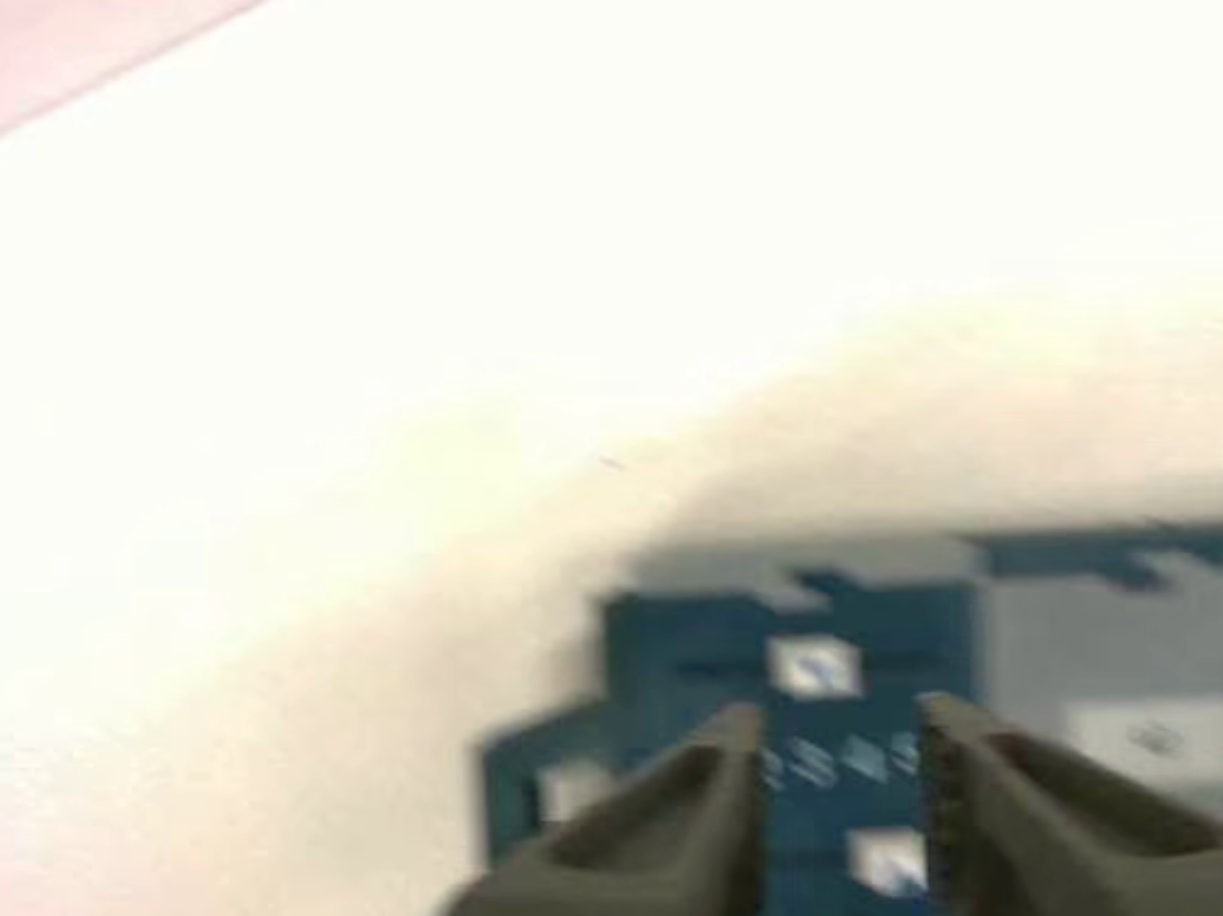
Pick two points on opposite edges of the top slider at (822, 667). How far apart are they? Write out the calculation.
Actual size ≈ 2.6 cm
Opposite edges: (768, 667), (861, 667)
Size in the image = 861 - 768 = 93 px
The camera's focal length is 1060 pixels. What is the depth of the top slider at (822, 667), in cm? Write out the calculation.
Depth = focal length · actual size / size in the image = 1060 · 2.6 / 93 = 29.6 cm
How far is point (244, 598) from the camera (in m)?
0.39
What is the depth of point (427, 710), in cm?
39.3
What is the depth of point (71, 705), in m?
0.39
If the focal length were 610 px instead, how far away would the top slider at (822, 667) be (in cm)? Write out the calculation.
Depth = focal length · actual size / size in the image = 610 · 2.6 / 93 = 17.1 cm
